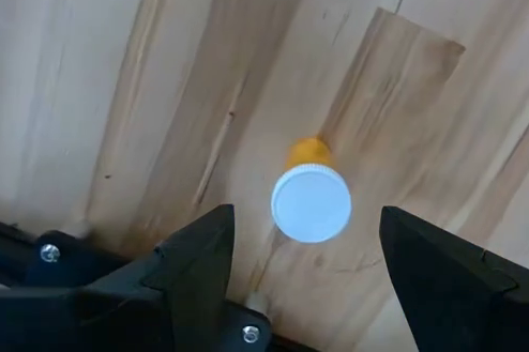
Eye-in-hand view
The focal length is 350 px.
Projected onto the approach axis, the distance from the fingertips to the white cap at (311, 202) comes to 2.1 centimetres.
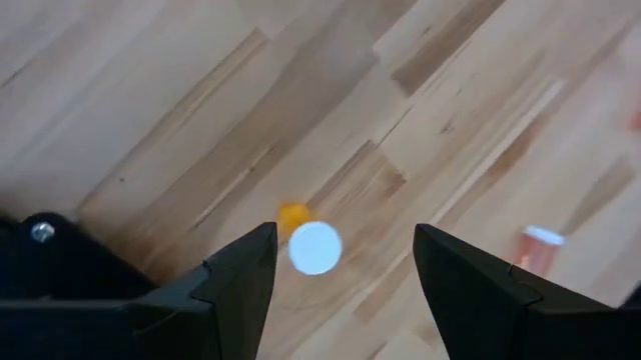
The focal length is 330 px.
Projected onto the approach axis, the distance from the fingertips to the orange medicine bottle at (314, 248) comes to 6.0 centimetres.
